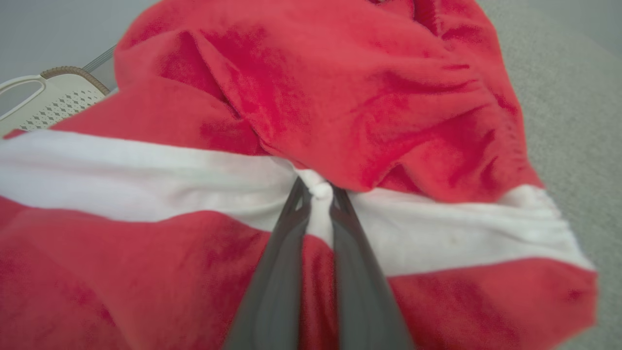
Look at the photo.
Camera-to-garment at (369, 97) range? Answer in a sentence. Measured from the camera, the garment at (369, 97) is 9.1 cm away.
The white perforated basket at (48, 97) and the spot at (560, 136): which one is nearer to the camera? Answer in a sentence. Of the white perforated basket at (48, 97) and the spot at (560, 136), the shallower in depth is the spot at (560, 136).
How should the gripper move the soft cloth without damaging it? lift gently, without yanking
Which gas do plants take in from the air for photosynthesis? carbon dioxide
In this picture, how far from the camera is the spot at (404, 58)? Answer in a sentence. Looking through the camera, the spot at (404, 58) is about 9.2 cm away.
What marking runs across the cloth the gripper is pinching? a wide white stripe
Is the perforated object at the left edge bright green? No, the perforated object at the left is white or cream, with a brown edge.
